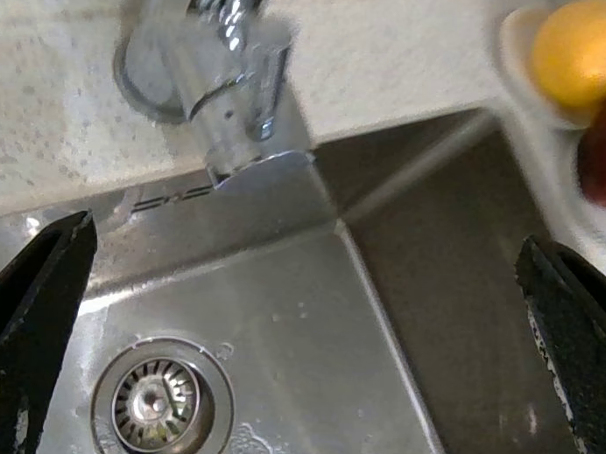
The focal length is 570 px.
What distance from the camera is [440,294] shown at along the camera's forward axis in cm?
53.5

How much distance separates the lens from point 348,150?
16.37 inches

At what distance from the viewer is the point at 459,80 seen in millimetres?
438

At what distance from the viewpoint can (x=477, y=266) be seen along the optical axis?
0.50 metres

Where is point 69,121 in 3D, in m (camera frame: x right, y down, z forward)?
(-0.115, -0.052, 0.273)

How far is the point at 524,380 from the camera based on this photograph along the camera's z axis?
484 millimetres

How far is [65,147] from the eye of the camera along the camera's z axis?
0.878ft

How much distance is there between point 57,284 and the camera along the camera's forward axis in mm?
102

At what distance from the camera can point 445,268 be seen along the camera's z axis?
0.53 meters

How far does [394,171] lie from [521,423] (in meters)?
0.25

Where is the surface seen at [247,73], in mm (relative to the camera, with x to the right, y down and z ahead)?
(-23, -63, 238)

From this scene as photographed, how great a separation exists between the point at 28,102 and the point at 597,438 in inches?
10.48

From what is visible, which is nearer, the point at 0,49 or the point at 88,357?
the point at 0,49

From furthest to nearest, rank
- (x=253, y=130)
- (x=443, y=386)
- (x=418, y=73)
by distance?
1. (x=443, y=386)
2. (x=418, y=73)
3. (x=253, y=130)

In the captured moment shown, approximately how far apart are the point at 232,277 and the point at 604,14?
0.36 metres

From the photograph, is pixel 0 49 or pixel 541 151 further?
pixel 541 151

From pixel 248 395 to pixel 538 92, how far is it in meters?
0.34

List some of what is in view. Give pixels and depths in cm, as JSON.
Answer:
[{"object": "drain", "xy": [158, 407], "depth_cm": 45.3}]
